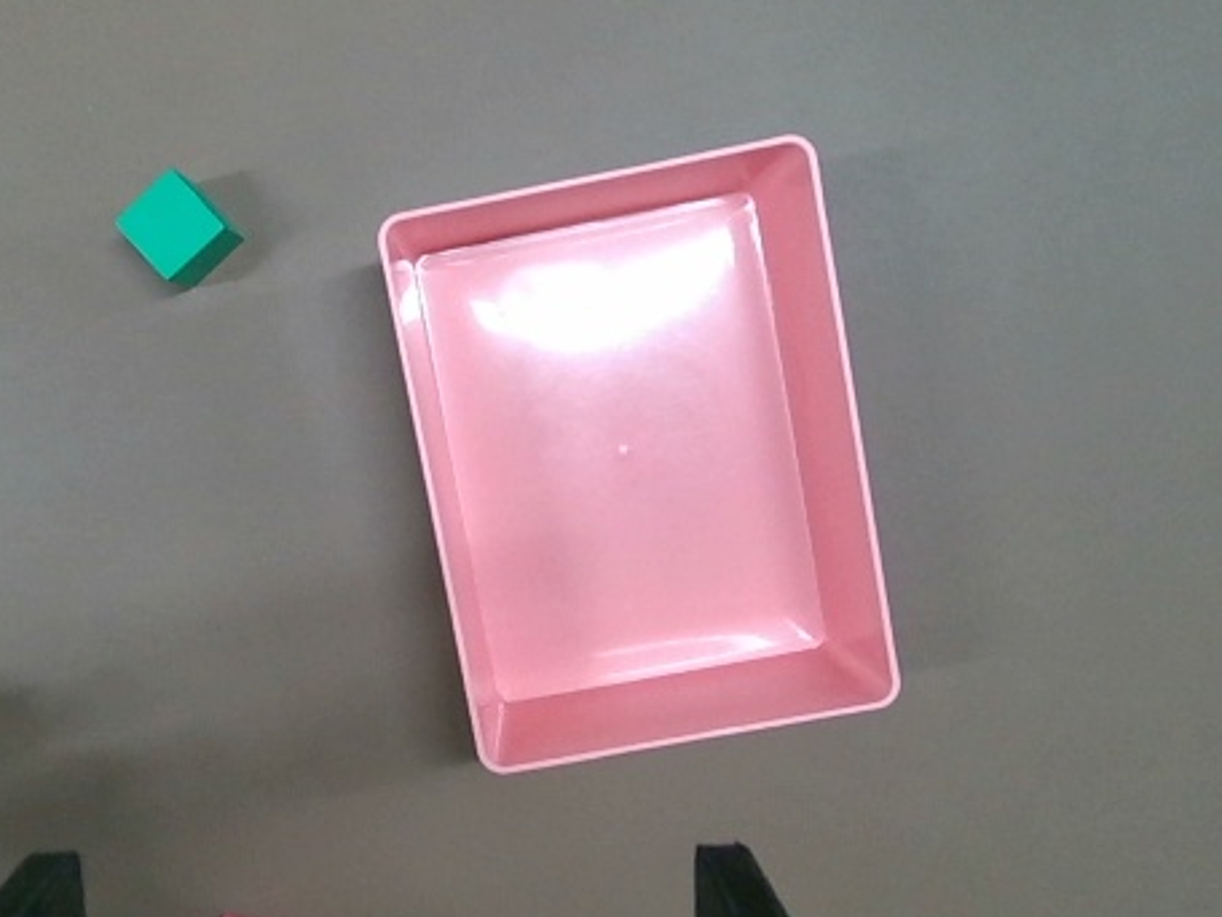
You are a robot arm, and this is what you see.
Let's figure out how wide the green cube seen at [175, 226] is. 57 mm
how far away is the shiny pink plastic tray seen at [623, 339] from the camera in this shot 662 mm
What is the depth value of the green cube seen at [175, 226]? 619 mm
